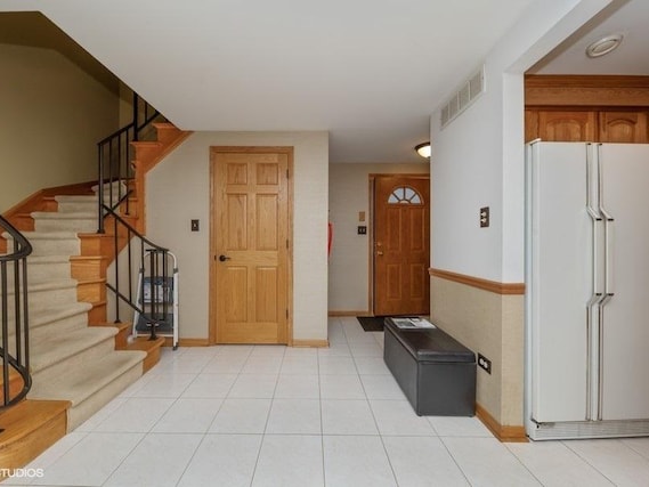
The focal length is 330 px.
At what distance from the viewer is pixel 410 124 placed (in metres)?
3.52

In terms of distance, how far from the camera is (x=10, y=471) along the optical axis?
1.57 metres

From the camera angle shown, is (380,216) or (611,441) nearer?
(611,441)

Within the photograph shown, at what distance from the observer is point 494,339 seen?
2.10 m

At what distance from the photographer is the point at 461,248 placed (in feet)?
8.47

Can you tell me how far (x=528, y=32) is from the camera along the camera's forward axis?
180cm

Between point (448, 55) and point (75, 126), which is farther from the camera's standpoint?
point (75, 126)

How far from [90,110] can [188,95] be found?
2515mm

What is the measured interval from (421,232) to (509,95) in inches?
130

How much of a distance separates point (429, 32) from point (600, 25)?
89cm

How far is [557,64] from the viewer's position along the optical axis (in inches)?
87.1

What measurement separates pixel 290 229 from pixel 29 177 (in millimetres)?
2809

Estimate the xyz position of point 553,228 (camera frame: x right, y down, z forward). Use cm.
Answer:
(134, -9, 200)

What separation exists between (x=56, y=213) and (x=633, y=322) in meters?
4.82

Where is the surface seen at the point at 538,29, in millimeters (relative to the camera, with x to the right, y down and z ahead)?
(1083, -1087, 1726)

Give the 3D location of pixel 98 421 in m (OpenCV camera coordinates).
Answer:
(-1.47, 1.15, 2.08)

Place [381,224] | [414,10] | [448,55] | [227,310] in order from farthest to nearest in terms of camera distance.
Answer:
[381,224], [227,310], [448,55], [414,10]

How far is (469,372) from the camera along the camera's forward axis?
7.57ft

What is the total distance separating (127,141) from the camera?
4201mm

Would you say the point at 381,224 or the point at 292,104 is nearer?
the point at 292,104

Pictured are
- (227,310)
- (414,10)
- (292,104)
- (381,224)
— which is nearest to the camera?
(414,10)

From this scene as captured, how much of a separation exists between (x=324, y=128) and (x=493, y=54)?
1798 mm

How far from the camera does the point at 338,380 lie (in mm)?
2834
